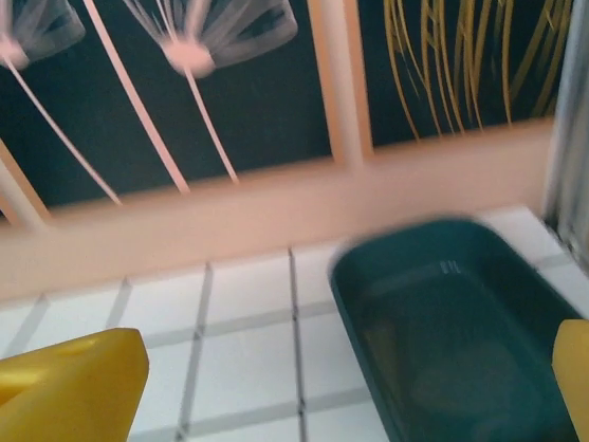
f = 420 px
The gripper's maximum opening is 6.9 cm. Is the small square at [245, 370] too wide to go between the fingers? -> yes
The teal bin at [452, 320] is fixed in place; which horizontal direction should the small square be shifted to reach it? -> right
